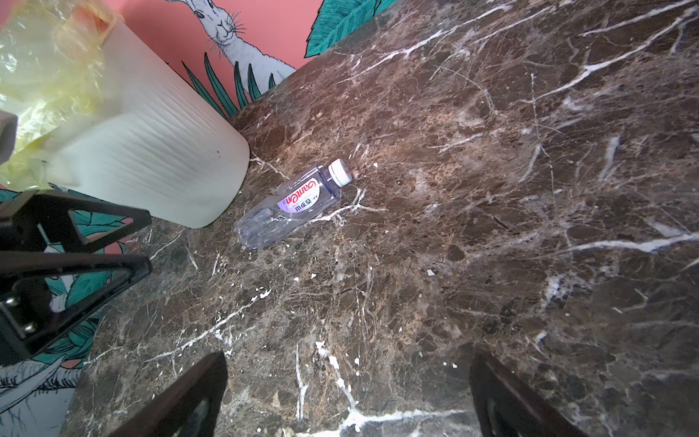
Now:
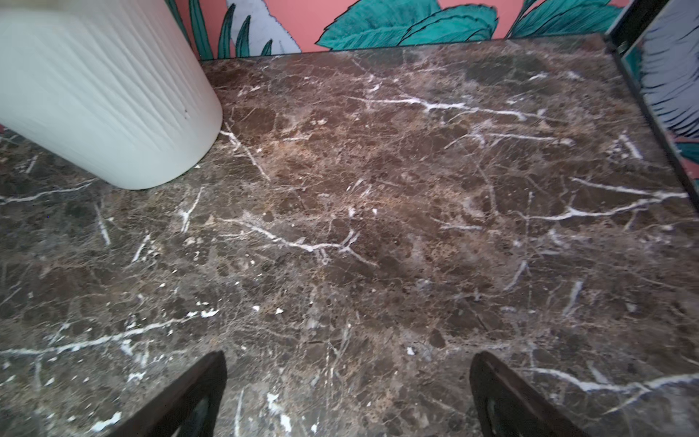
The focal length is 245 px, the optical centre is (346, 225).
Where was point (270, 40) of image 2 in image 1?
[271, 75]
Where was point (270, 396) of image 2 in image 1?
[318, 343]
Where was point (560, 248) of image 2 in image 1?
[581, 113]
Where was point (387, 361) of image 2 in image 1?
[410, 288]
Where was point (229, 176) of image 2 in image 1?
[261, 189]
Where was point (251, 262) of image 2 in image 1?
[287, 246]
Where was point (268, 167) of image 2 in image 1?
[286, 169]
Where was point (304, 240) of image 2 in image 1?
[322, 214]
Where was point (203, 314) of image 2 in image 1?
[261, 296]
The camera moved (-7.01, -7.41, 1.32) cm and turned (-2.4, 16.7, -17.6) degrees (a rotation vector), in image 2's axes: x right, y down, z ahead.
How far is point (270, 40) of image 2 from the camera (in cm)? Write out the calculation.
Same point in image 1: (271, 75)
Lens distortion: small, but non-square pixels can throw off triangulation
Estimated depth ≈ 50.3 cm
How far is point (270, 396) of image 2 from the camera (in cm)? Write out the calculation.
Same point in image 1: (318, 343)
Lens distortion: small, but non-square pixels can throw off triangulation
Estimated depth ≈ 24.9 cm
